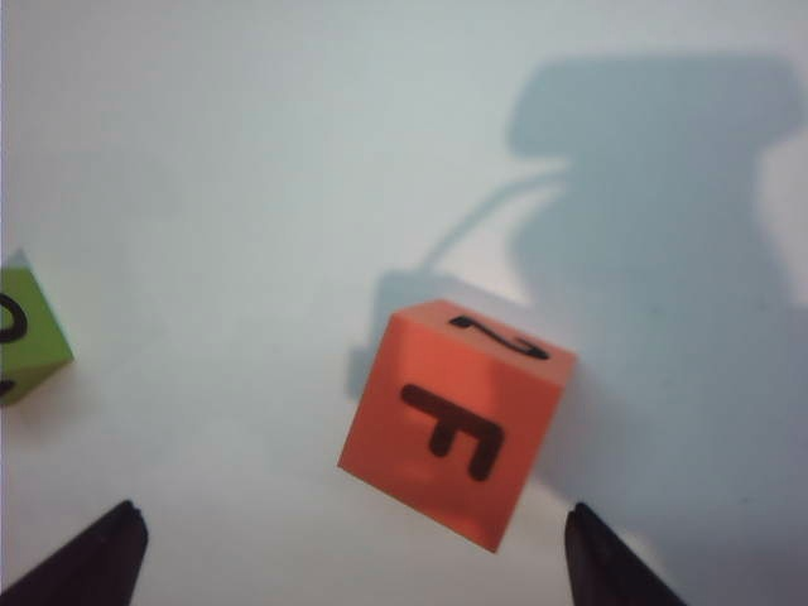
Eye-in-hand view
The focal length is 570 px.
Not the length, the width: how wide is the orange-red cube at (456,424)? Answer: 5 cm
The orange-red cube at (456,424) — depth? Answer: It's 15 cm away.
